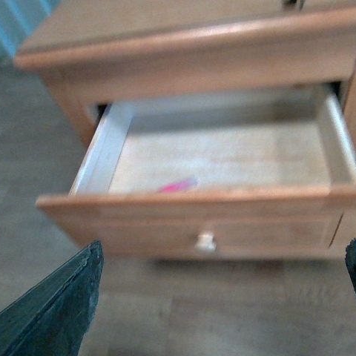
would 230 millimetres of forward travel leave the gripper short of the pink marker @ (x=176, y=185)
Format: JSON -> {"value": true}
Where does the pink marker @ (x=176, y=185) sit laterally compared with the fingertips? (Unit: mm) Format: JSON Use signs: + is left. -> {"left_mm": 35}
